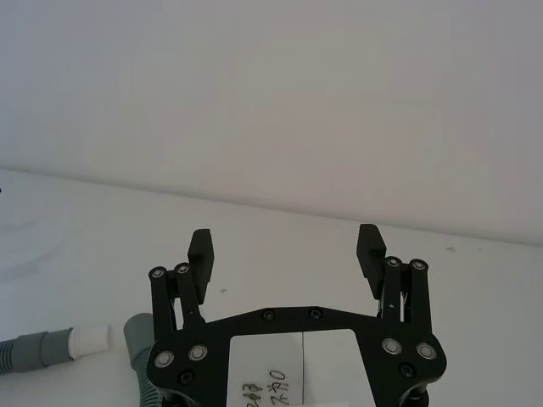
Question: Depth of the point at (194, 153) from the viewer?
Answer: Around 45.8 cm

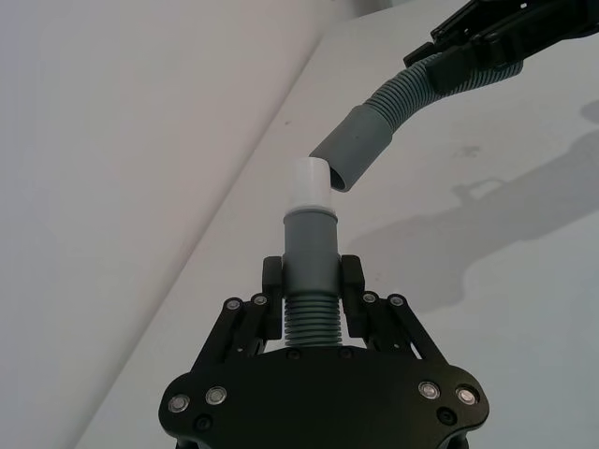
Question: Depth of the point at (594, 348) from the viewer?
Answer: Around 21.9 cm

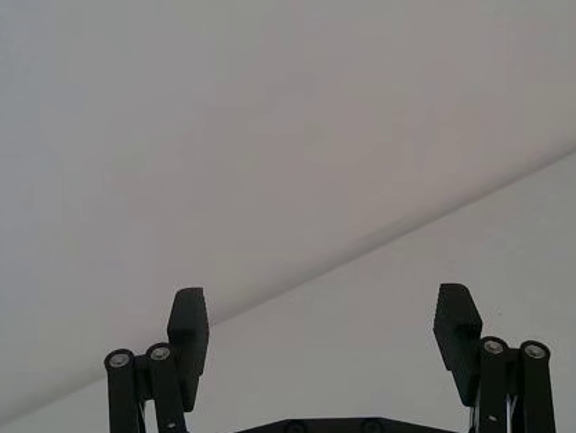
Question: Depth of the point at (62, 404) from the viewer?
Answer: Around 34.3 cm

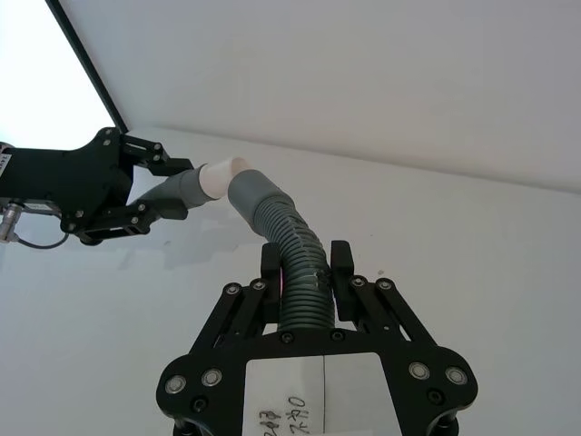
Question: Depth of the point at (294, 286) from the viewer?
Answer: Around 15.8 cm

